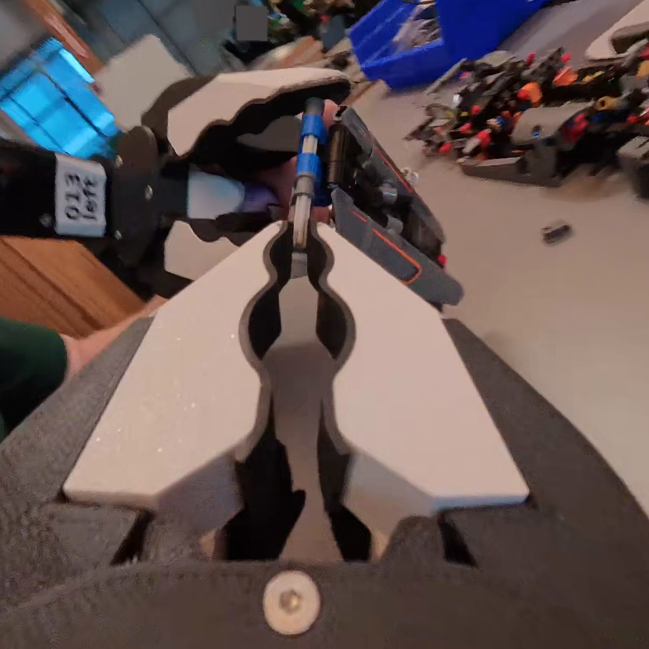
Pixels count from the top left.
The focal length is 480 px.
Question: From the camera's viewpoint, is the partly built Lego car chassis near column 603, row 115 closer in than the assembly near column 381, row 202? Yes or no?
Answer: No.

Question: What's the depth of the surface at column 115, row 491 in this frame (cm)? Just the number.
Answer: 6.5

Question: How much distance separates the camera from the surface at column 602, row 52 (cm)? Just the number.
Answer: 39.7

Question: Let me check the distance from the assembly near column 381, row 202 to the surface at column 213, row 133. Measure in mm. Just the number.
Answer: 78

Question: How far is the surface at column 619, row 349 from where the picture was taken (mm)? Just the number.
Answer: 220

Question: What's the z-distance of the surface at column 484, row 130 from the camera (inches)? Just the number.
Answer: 14.7

